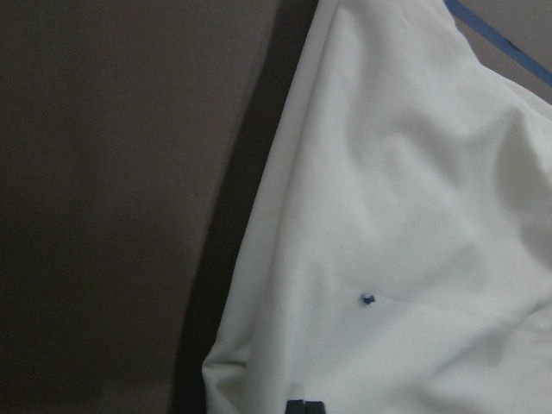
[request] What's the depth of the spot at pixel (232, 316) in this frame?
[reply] 15.8 cm or so.
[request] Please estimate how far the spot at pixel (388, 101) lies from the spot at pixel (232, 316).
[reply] Best guess: 12.5 cm.
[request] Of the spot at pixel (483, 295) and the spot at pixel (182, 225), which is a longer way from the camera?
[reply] That's the spot at pixel (483, 295).
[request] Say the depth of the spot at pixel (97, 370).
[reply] The camera is 14.4 cm from the spot at pixel (97, 370).
